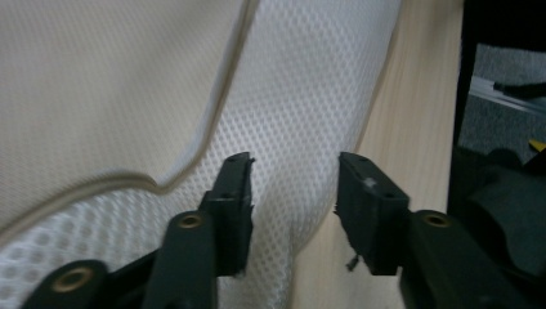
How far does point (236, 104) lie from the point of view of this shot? The depth is 6.0 inches.
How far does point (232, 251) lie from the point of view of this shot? The depth is 2.8 inches.
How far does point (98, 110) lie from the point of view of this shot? The depth is 6.1 inches.
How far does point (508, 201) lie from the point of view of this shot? The depth is 7.2 inches.
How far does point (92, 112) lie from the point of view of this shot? The depth is 6.1 inches.
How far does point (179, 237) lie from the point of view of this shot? The depth is 2.4 inches.
